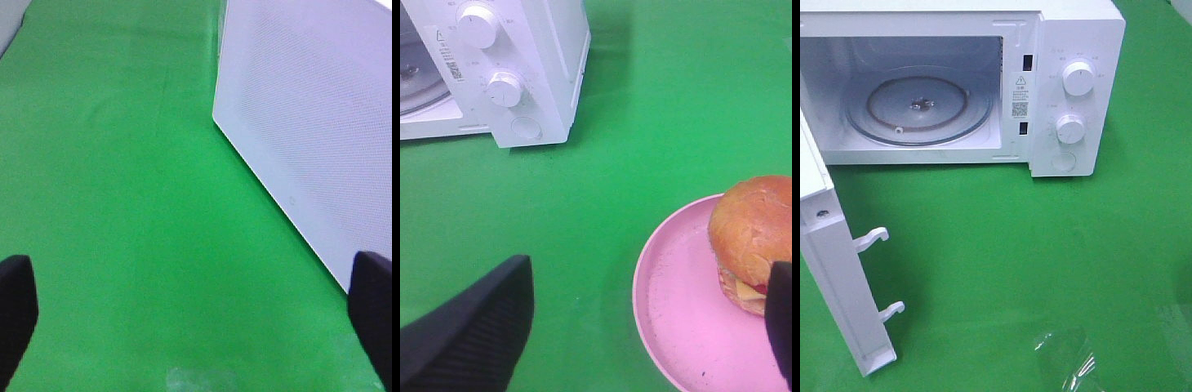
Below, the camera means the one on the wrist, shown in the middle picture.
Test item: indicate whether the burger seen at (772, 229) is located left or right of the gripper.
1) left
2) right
2
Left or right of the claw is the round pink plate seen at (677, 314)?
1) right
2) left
1
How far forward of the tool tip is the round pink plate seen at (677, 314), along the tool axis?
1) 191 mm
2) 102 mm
1
